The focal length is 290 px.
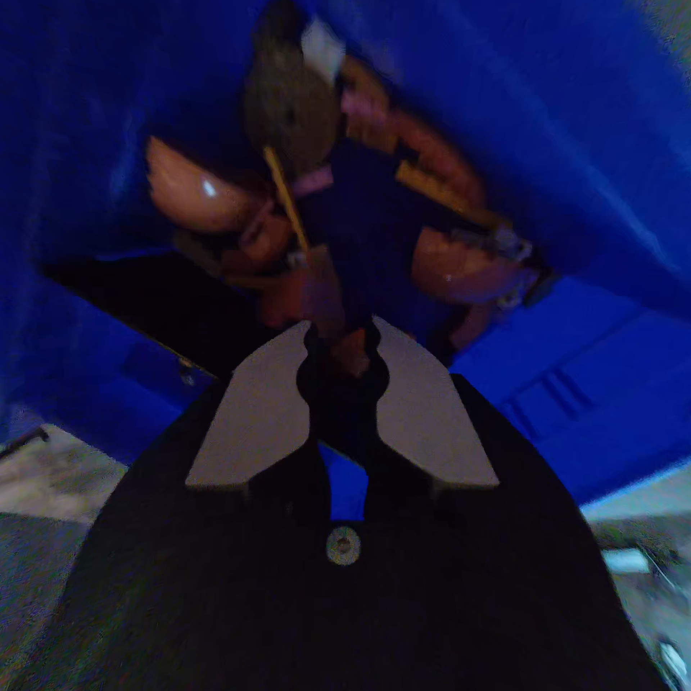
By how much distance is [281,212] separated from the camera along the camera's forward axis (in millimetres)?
157

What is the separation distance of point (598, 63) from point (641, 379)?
0.322ft

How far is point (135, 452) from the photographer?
0.687 ft

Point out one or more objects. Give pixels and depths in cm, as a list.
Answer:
- reddish-brown brick (349, 351): 15.8 cm
- blue bin (560, 131): 7.1 cm

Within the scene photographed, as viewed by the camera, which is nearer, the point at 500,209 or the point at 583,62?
the point at 583,62

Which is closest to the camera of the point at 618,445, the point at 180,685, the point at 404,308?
the point at 180,685

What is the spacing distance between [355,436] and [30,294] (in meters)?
0.16

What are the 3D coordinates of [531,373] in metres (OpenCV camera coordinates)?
(0.089, 0.013, 0.139)

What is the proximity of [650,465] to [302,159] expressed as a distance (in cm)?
18.0

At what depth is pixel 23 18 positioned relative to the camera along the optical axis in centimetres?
7.0

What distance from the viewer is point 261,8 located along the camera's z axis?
4.57 inches

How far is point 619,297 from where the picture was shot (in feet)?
0.40

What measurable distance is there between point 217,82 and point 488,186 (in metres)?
0.13

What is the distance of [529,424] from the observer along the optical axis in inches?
4.98

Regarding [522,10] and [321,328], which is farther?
[321,328]

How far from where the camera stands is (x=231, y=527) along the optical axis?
0.172 feet

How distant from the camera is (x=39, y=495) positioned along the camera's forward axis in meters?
1.85

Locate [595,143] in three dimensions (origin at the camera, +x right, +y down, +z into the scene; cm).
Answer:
(5.7, -4.6, 6.6)
